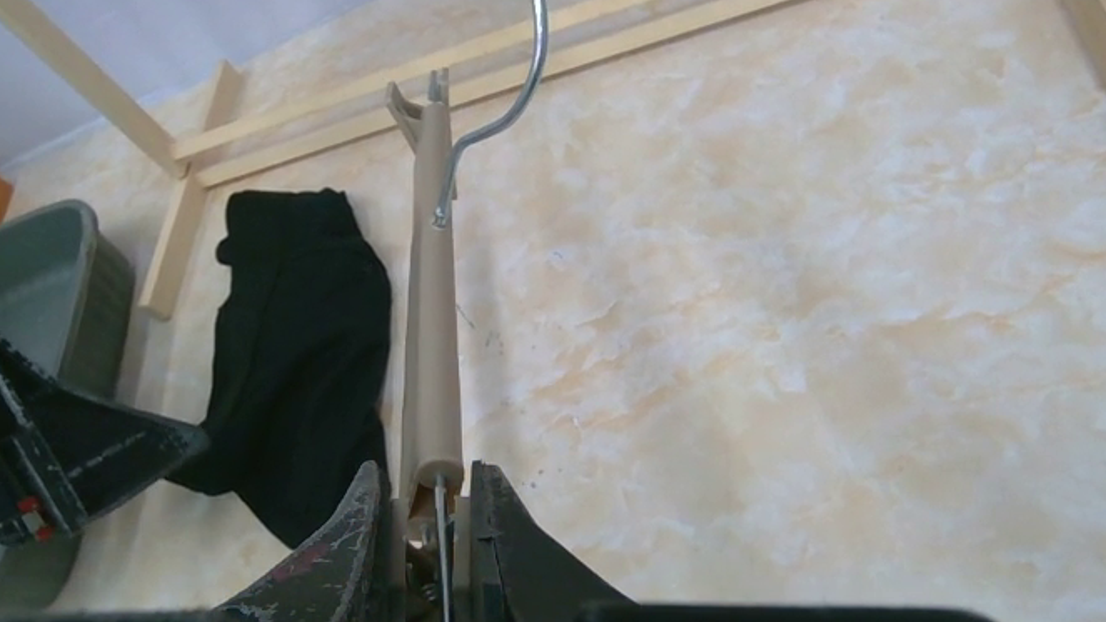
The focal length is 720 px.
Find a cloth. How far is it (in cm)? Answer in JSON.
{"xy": [292, 426], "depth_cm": 43.0}
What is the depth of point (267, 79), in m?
0.660
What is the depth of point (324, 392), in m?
0.426
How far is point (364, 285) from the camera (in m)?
0.459
